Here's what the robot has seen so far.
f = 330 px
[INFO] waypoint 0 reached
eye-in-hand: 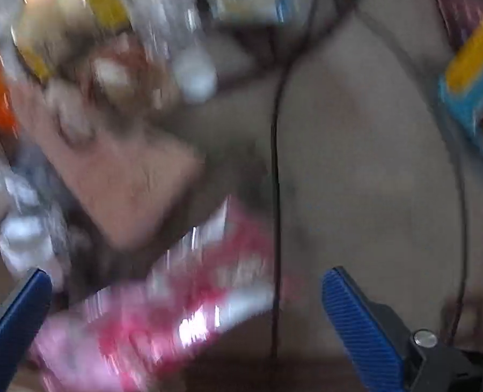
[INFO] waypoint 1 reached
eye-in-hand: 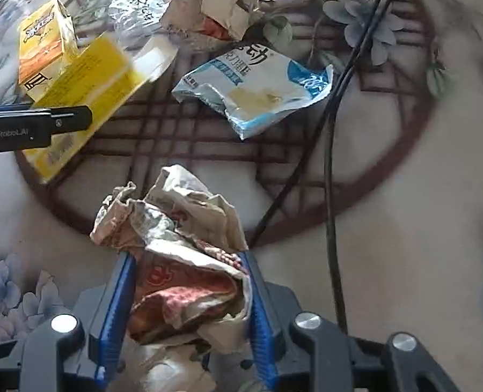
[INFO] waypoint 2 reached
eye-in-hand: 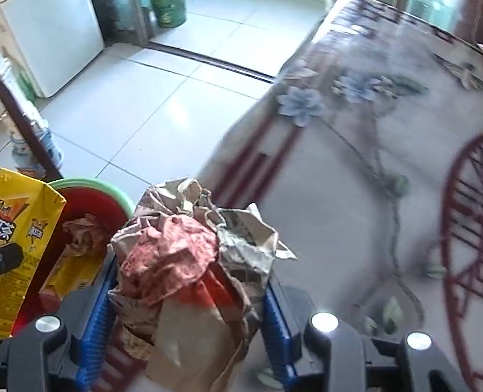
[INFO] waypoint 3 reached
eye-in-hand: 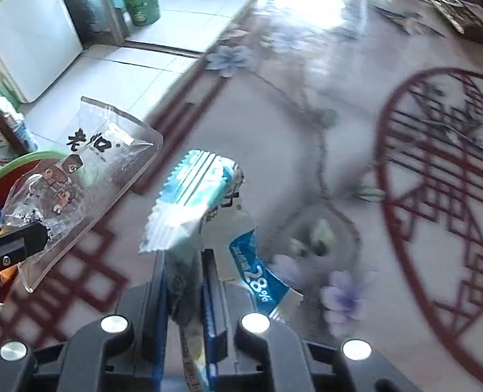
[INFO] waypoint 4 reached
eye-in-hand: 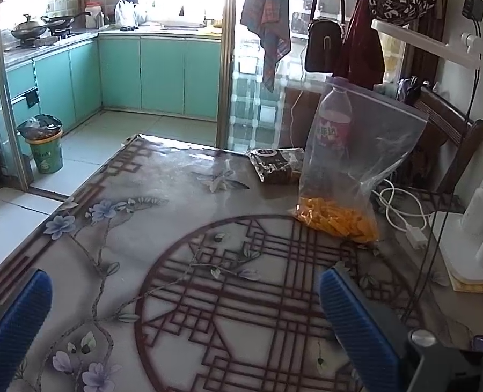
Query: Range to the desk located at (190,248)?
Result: The desk located at (190,248) sits about 52.8 cm away.
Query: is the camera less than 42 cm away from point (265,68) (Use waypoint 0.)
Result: Yes.
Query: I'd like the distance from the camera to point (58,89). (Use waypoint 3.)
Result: 150.9 cm.
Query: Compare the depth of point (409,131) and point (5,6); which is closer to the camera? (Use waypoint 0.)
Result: The nearer one is point (409,131).
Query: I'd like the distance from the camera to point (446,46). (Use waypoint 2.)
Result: Looks like 47.7 cm.
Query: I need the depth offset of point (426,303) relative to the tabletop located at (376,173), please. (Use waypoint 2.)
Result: Looks like -7.1 cm.
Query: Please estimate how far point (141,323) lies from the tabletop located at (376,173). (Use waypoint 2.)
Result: About 30.0 cm, straight-line.
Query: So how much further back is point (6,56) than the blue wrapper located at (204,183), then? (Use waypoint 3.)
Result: About 107.5 cm further away.
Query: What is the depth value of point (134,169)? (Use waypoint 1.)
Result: Maybe 22.7 cm.
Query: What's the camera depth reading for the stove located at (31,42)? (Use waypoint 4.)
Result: Estimated at 196.4 cm.
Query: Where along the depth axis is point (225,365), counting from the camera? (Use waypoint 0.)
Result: It's 19.7 cm away.
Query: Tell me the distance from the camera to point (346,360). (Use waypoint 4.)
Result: 38.4 cm or so.
